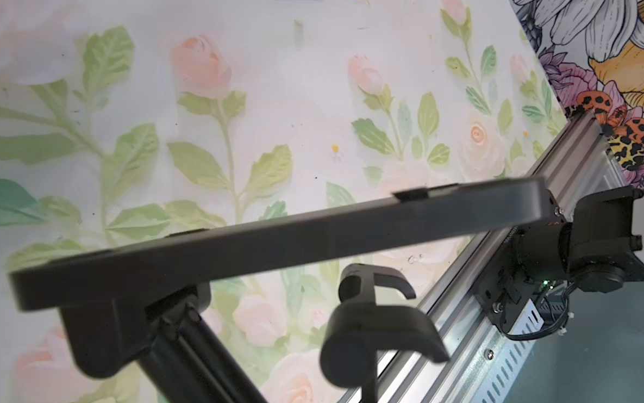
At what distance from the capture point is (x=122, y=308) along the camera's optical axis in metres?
0.089

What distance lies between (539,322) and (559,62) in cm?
41.3

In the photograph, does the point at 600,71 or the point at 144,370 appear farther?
the point at 600,71

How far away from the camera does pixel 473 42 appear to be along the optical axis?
47.9 cm

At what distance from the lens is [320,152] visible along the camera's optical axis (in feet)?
1.157

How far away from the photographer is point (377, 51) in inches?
15.97

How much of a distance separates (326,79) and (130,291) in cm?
31.9

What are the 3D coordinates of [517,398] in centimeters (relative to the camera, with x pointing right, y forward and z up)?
(23.2, 39.3, -21.9)

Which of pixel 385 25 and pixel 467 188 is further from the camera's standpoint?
pixel 385 25

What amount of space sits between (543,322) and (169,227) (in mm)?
444

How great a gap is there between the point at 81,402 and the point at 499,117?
50.4 centimetres

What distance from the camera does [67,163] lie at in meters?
0.275

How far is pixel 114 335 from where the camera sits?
0.291 ft

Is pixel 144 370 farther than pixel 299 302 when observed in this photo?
No

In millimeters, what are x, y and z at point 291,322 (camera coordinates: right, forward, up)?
(-24, 310, -96)

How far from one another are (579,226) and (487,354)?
0.538 ft

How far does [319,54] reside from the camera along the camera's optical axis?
375 millimetres

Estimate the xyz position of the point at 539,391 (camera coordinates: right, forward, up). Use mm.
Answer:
(271, 409, -222)

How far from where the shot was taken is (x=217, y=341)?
0.103 meters

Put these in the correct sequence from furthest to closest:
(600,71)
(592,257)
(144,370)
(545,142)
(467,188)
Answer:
(600,71) → (545,142) → (592,257) → (144,370) → (467,188)

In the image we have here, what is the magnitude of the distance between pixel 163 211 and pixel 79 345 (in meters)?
0.211

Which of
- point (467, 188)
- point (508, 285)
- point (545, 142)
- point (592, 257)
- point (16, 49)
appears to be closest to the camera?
point (467, 188)

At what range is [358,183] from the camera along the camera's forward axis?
1.191 feet
